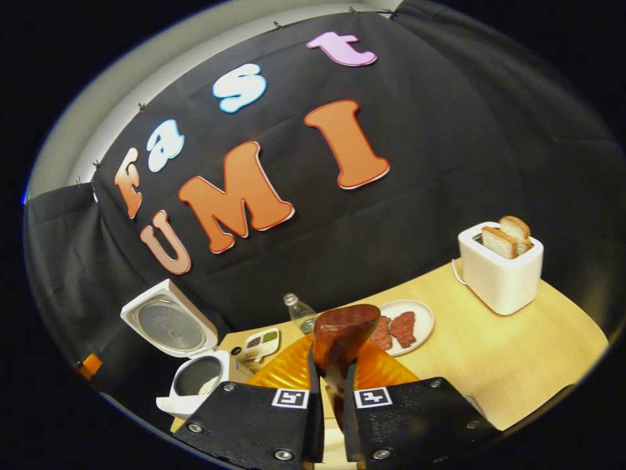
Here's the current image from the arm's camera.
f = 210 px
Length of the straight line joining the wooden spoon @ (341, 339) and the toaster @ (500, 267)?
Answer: Approximately 37.8 cm.
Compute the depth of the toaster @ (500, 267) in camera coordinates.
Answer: Somewhere near 26.4 cm.
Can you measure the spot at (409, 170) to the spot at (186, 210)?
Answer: Somewhere around 81.0 cm.
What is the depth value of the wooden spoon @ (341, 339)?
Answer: 8.4 cm, roughly.
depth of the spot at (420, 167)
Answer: Maybe 54.5 cm.
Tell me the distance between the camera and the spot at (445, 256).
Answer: Close to 62.1 cm.
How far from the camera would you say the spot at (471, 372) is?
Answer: It's 21.7 cm away.
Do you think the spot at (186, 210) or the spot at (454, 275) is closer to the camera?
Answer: It looks like the spot at (454, 275) is nearer.
